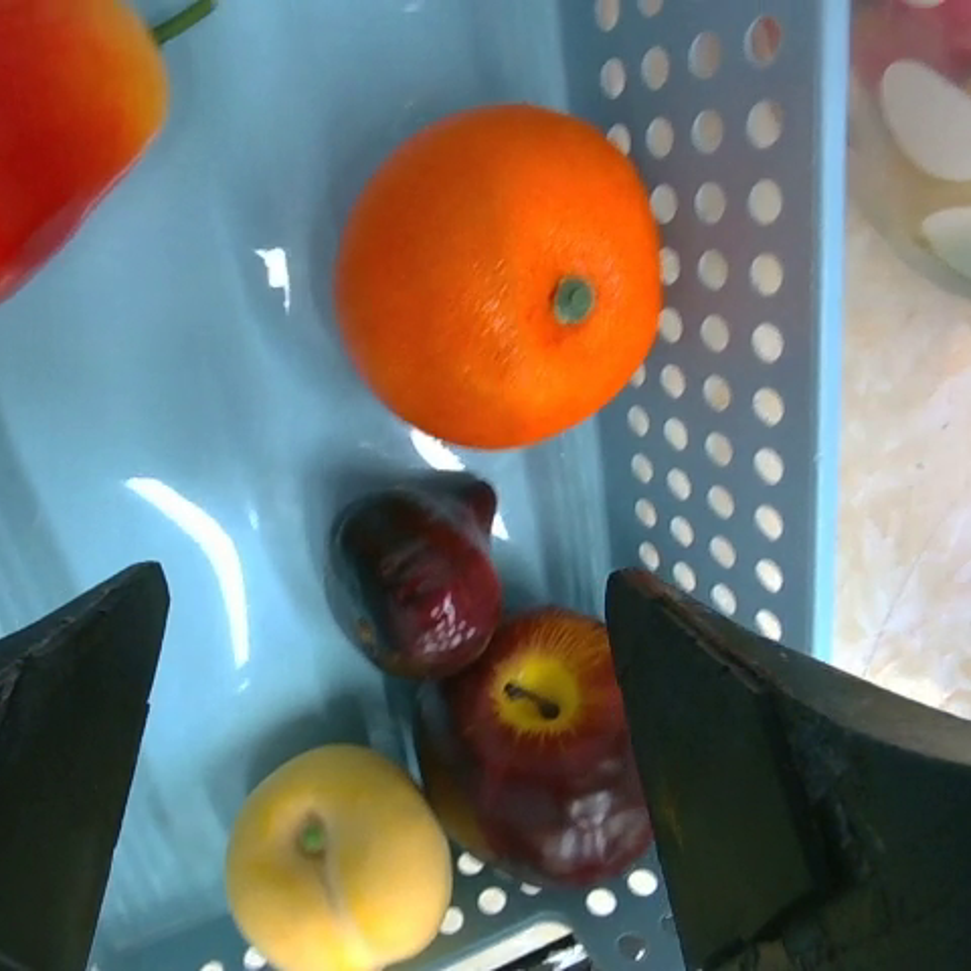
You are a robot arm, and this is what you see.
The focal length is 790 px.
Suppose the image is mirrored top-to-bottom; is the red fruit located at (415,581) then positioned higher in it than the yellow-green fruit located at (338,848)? no
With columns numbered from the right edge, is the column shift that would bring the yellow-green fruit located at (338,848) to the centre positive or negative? negative
